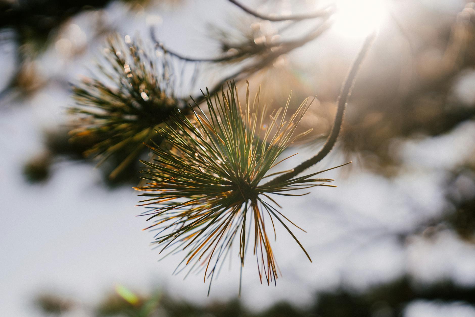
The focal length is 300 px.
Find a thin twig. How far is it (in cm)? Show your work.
Location: (337, 116)
Endpoints: (275, 183), (376, 33)
Span in pixels = sqrt((376 - 275)**2 + (183 - 33)**2) = 181 px
True span ~ 14.0 cm
Distance from the camera = focal length * true span / span in pixels = 300 * 14.0 / 181 = 23.2 cm
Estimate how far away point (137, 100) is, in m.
0.293
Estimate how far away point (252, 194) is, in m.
0.245
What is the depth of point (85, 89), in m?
0.291
